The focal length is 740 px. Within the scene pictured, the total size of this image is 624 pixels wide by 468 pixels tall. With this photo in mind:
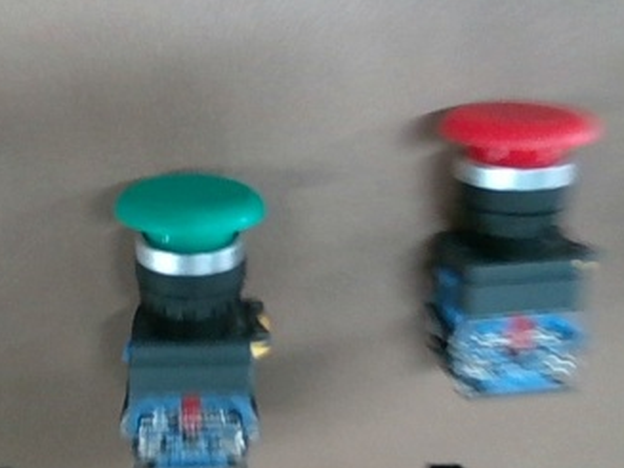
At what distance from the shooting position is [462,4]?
0.203 m

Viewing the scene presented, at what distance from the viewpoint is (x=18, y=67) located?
0.189 metres

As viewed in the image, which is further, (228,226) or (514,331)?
(514,331)

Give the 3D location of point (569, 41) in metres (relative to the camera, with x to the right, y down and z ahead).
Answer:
(0.072, -0.054, 0.211)

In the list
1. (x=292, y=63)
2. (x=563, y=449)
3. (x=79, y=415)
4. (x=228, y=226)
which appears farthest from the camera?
(x=563, y=449)

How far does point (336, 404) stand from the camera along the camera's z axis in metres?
0.233

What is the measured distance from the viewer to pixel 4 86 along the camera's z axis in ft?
0.623

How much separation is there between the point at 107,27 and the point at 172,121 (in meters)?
0.030

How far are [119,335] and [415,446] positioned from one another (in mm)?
101

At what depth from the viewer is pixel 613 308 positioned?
23.8cm

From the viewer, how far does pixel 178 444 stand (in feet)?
0.649

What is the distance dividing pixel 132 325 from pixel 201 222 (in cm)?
4.1

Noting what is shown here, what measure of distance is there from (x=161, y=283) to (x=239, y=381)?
0.112 ft

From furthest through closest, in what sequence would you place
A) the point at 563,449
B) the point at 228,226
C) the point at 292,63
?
the point at 563,449 > the point at 292,63 > the point at 228,226

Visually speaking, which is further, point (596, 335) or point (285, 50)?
point (596, 335)

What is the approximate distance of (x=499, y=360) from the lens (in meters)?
0.206

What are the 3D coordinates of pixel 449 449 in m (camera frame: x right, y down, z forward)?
(0.044, 0.070, 0.244)

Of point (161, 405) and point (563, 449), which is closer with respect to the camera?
point (161, 405)

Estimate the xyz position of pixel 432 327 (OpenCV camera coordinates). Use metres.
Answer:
(0.035, 0.028, 0.223)

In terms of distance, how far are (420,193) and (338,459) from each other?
0.293 feet

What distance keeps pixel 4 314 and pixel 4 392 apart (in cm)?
2.5

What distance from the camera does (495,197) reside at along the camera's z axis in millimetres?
194

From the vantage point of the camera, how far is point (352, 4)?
0.198 meters
